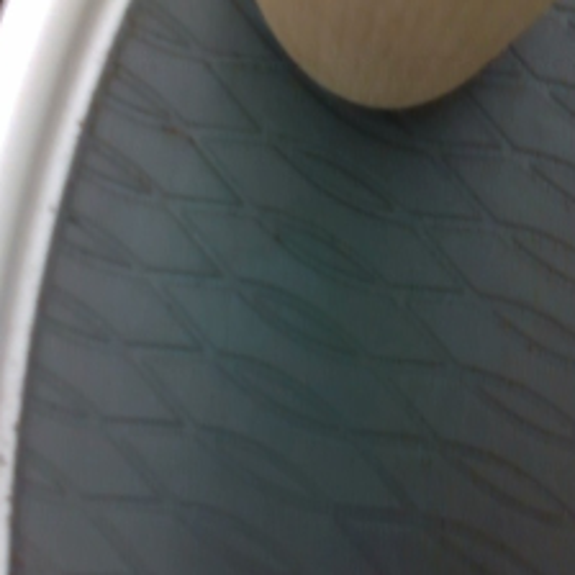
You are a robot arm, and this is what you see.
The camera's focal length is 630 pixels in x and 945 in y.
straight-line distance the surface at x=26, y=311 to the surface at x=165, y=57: 4 centimetres
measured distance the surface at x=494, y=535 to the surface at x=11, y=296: 9 centimetres
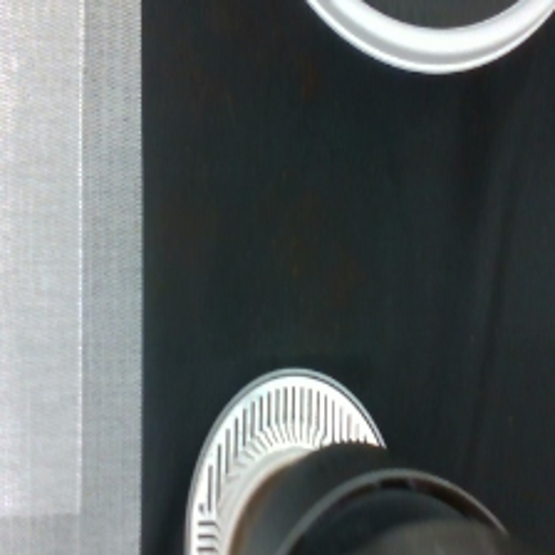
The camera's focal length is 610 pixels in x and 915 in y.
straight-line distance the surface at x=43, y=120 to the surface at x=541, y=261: 38 centimetres
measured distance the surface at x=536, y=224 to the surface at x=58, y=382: 37 centimetres
